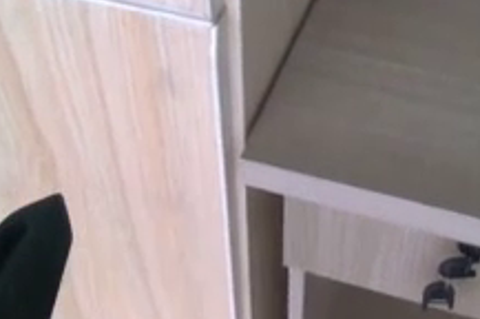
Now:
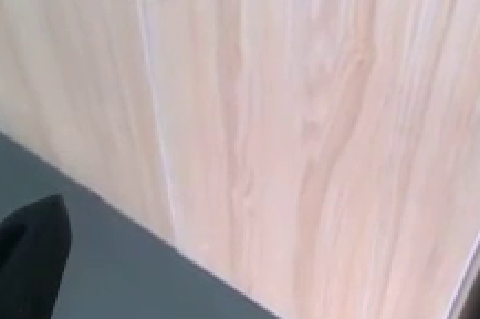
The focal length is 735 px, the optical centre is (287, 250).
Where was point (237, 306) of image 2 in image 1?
out of view
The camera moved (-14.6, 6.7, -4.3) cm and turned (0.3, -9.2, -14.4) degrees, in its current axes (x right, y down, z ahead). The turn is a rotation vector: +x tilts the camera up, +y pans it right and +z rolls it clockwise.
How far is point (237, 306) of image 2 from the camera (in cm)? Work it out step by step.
Same point in image 1: out of view, so can't triangulate
Depth by eye ≈ 123.3 cm
